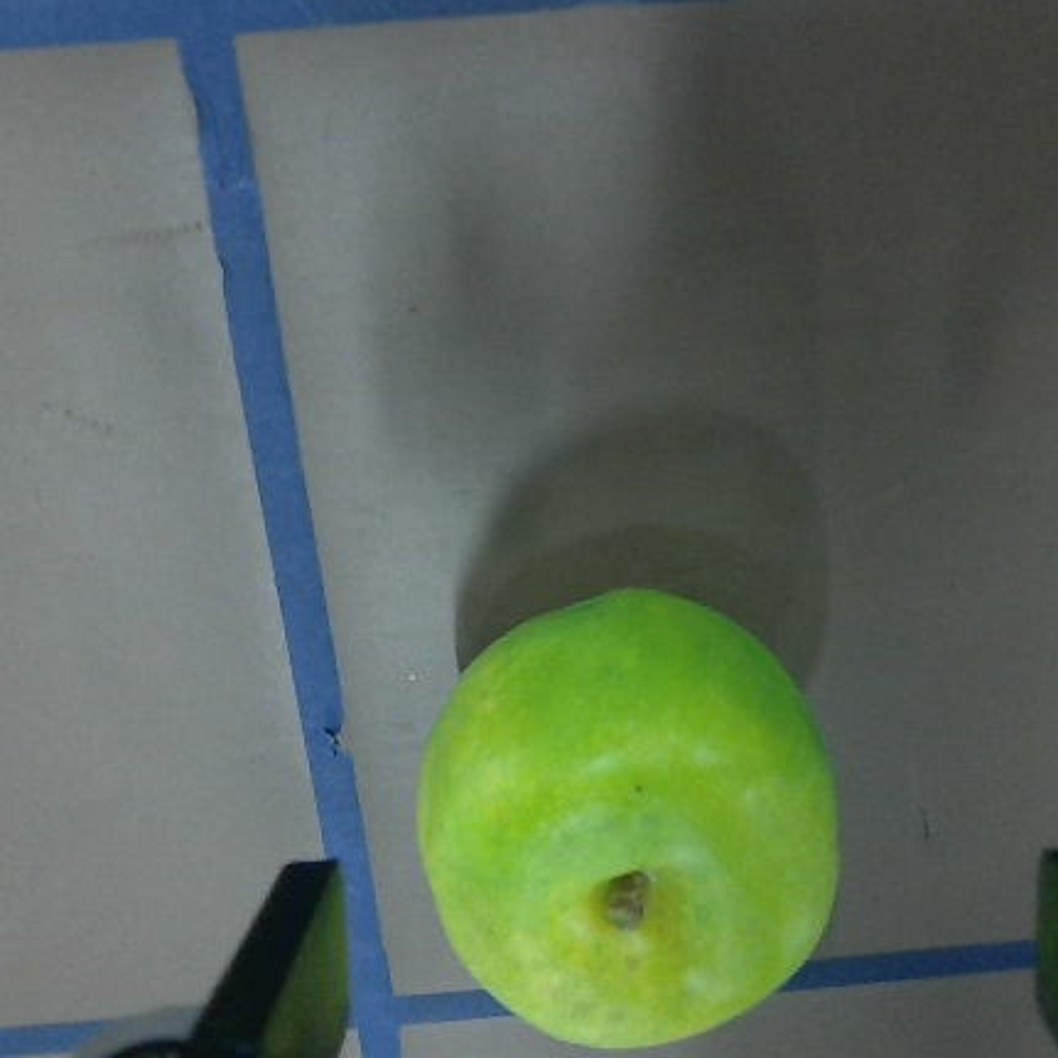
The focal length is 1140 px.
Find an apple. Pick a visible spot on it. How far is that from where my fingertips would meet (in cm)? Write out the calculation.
Where the fingertips would meet: at (684, 881), depth: about 16.0 cm
Apple: at (629, 850), depth: about 19.4 cm
Ahead = object depth - fingertip depth = 19.4 - 16.0 = 3.4 cm
Right of the fingertips: about -0.7 cm
Down from the fingertips: about 0.7 cm
Total distance = sqrt(ahead^2 + right^2 + down^2) = sqrt(3.4^2 + (-0.7)^2 + 0.7^2) = 3.5 cm
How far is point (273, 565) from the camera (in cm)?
24.4
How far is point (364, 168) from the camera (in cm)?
21.5
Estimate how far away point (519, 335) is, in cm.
22.8
